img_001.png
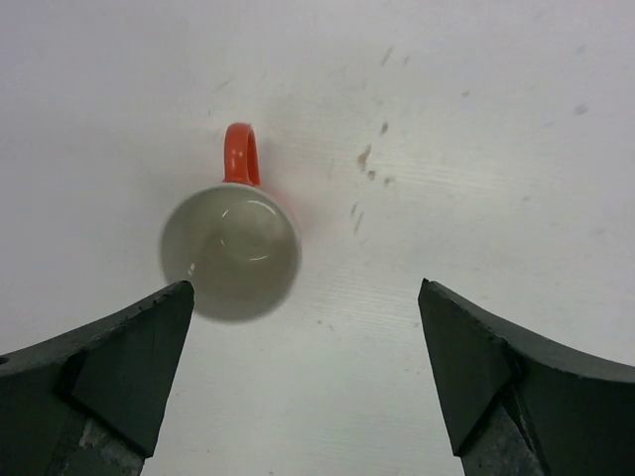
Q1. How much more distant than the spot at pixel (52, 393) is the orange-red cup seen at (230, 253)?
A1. 0.240 meters

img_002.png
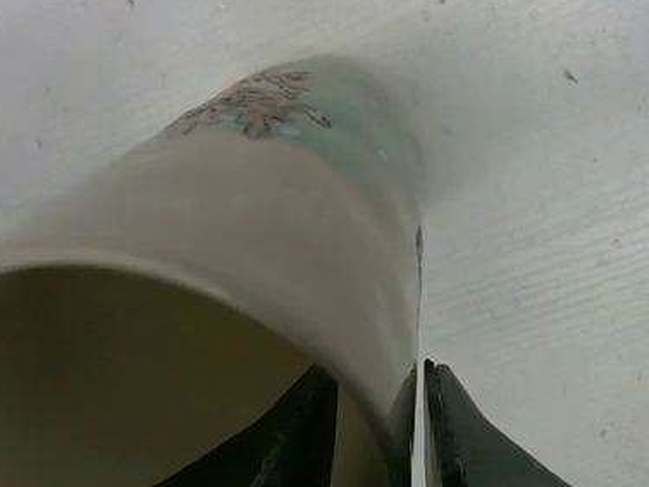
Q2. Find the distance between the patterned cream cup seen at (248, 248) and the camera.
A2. 0.106 meters

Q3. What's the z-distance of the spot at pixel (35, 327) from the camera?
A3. 0.134 meters

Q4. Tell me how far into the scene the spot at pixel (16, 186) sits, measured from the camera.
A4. 0.268 meters

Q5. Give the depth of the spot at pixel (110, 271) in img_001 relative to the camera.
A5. 0.318 meters

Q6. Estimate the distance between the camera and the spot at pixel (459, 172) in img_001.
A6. 0.318 meters

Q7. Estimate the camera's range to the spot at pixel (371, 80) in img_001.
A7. 0.301 meters

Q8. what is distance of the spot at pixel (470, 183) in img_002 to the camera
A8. 0.233 meters

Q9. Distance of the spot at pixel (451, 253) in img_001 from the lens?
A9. 0.330 meters

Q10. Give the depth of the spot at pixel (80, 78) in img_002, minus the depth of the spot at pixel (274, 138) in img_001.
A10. -0.055 meters

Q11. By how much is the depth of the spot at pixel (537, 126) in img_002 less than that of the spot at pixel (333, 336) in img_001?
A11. 0.115 meters

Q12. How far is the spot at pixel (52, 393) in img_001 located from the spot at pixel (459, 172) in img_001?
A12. 0.307 meters

